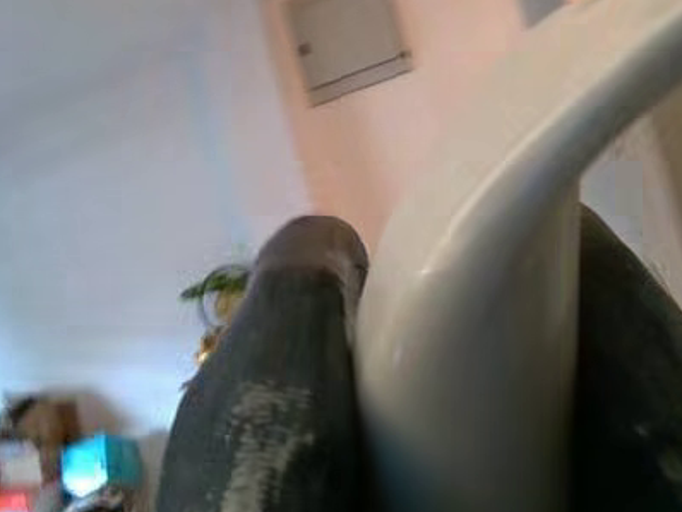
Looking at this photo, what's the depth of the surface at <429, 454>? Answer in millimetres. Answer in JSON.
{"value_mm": 60}
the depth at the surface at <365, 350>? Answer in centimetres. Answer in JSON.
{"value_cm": 6.2}
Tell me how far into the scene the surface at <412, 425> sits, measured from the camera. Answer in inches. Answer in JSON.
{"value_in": 2.3}
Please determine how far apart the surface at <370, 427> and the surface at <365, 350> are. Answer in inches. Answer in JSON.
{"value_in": 0.3}
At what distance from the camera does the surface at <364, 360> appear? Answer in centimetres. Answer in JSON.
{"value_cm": 6.2}
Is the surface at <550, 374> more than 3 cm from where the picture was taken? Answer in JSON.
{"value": true}
